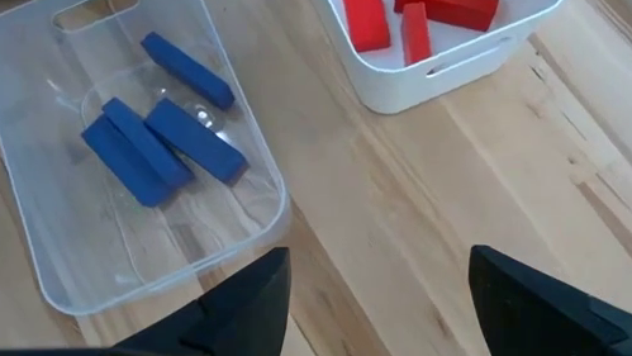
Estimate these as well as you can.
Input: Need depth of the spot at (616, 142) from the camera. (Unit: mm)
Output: 291 millimeters.
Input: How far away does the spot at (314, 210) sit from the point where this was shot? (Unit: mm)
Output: It's 301 millimeters away.
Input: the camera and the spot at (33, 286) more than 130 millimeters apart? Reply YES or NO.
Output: YES
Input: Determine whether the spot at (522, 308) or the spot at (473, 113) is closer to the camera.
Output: That's the spot at (522, 308).
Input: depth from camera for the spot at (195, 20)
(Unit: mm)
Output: The depth is 352 millimeters.
